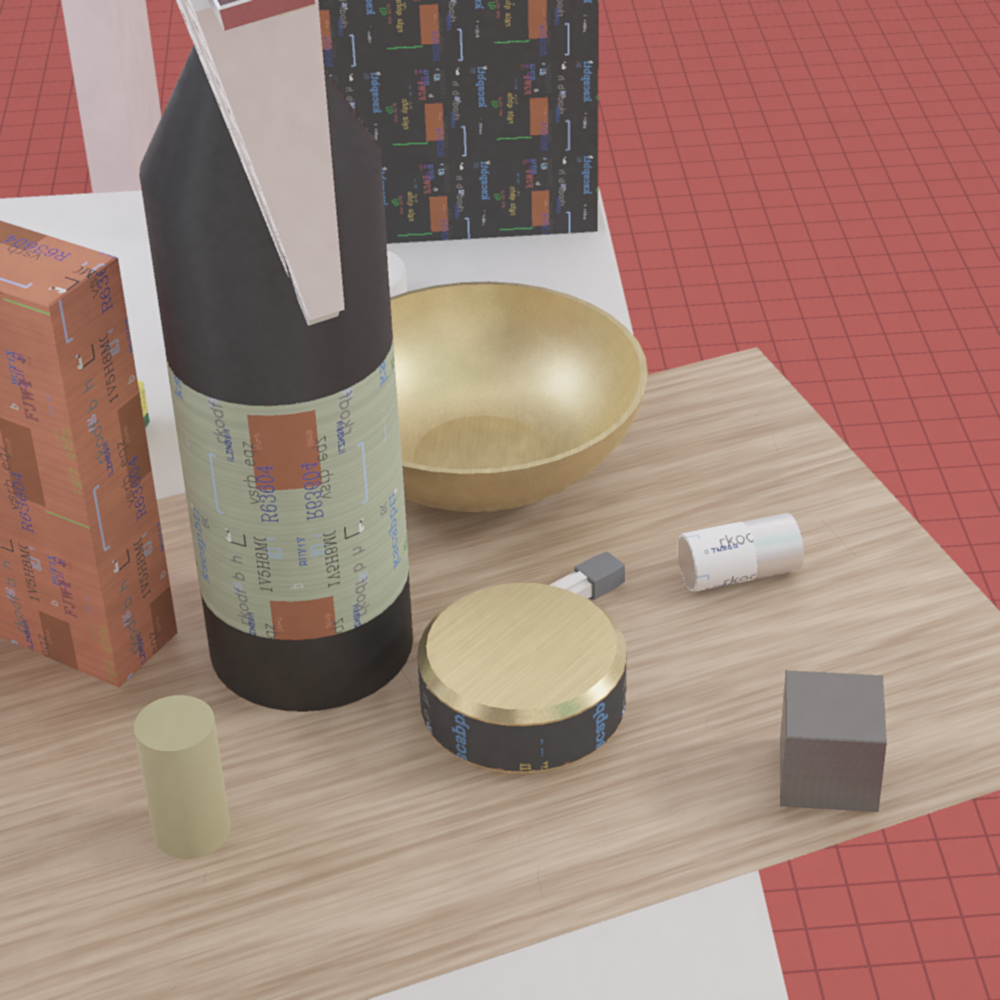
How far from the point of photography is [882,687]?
817 mm

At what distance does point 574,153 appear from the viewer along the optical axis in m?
1.141

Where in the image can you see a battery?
[740, 552]

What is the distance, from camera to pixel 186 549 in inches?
37.67

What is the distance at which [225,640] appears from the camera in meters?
0.863

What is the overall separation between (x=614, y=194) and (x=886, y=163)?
14.30 inches

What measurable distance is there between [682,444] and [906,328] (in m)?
1.469

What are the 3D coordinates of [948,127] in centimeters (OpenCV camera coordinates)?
(60.1, -49.9, 280.4)

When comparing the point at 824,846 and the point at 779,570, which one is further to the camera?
the point at 779,570

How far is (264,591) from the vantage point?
32.73 inches

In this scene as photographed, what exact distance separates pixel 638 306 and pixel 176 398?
5.597 feet

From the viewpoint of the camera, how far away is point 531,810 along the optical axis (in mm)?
822

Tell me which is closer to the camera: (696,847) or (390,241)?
(696,847)

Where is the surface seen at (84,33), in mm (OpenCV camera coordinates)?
(-465, -522, 2342)

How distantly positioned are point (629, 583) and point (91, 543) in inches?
9.47

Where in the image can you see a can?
[522,677]

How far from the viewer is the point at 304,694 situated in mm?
863

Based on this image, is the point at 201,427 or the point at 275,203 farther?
the point at 201,427

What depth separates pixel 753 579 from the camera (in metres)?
0.924
